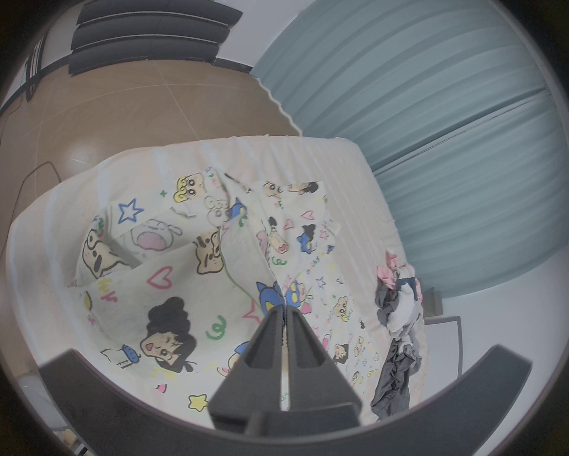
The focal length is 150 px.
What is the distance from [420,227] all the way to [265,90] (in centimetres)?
208.2

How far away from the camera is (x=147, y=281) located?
10.1cm

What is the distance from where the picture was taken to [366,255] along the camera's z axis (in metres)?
0.458

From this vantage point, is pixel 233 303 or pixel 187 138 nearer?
pixel 233 303

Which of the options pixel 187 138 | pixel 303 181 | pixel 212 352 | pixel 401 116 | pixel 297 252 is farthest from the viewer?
pixel 401 116

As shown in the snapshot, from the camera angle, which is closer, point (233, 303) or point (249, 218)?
point (233, 303)

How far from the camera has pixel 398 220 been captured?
1219 millimetres

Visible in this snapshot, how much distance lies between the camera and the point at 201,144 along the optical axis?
0.208 metres

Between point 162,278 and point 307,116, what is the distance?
5.361 feet

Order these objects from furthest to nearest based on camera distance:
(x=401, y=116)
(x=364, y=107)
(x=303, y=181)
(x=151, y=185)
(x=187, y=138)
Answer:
1. (x=364, y=107)
2. (x=401, y=116)
3. (x=187, y=138)
4. (x=303, y=181)
5. (x=151, y=185)

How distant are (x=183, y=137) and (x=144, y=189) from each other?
0.722 meters

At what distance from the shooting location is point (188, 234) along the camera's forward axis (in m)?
0.154

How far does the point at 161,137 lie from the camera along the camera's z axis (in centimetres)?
53.6

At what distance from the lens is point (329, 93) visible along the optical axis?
1033 millimetres

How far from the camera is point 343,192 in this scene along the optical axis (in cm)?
48.9

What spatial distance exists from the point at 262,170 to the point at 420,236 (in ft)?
5.196

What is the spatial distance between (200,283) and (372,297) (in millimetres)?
481

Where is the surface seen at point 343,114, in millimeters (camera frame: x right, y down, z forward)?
(502, -966, 1078)

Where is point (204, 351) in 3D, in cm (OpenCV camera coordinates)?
(-7.2, 11.1, 10.6)

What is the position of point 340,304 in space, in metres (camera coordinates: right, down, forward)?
(0.112, 0.152, 0.278)

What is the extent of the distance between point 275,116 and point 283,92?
1.114ft

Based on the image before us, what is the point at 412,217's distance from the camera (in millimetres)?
1125

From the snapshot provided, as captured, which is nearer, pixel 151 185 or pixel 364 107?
pixel 151 185
